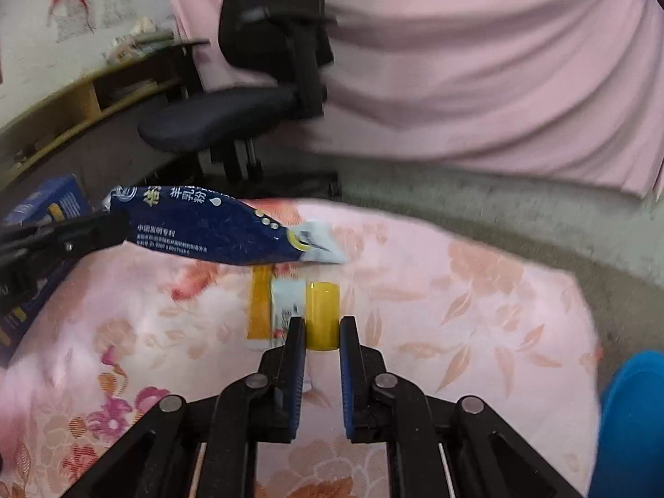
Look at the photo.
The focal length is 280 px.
### If the crinkled dark-blue foil pouch gets towed away from the middle of the image, which side goes first, left or right?
left

### Suppose the small yellow plastic cylinder at (322, 314) gets carried past the crinkled dark-blue foil pouch to its far side. Would it go left or right across the image?
left

